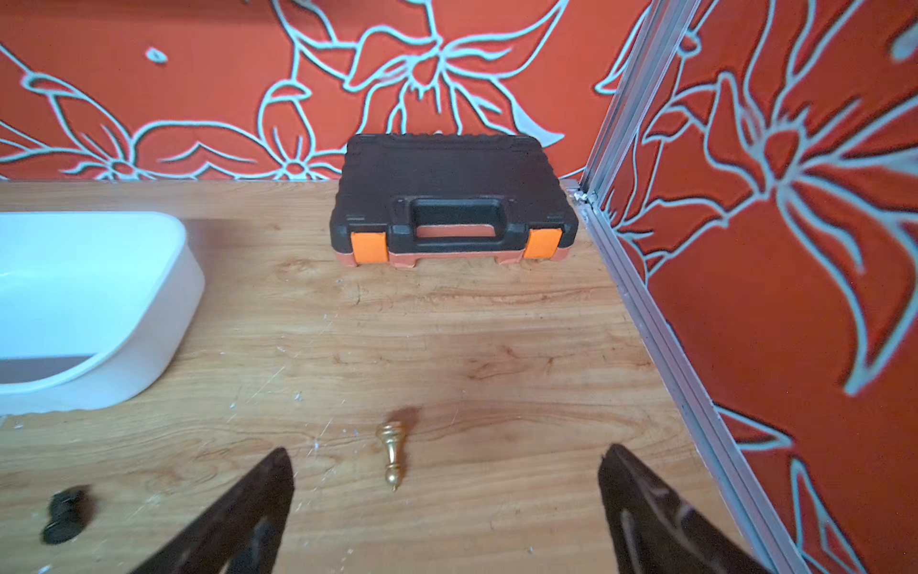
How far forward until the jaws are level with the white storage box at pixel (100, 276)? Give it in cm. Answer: Close to 23.8 centimeters.
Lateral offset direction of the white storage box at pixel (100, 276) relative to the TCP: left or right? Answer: From what I can see, left.
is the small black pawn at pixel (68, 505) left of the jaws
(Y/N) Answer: Y
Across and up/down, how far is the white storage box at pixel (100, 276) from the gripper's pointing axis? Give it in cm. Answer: It's 36.8 centimeters to the left and 6.0 centimeters down in the gripper's frame.
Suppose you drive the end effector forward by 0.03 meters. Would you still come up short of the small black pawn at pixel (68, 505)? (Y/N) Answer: Y
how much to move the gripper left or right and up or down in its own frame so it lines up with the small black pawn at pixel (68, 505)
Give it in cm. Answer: In the gripper frame, pointing the fingers straight at the small black pawn at pixel (68, 505) calls for a shift of 25.5 centimeters to the left and 13.4 centimeters down.
